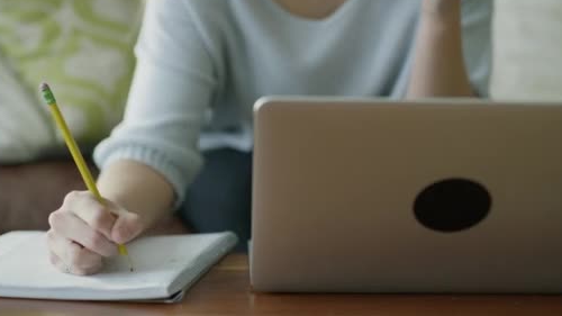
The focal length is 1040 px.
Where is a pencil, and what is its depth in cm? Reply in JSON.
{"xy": [75, 154], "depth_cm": 85.9}
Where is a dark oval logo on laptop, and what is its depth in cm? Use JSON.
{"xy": [452, 205], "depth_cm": 78.6}
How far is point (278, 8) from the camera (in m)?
1.212
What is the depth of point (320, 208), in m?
0.787
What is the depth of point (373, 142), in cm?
76.7
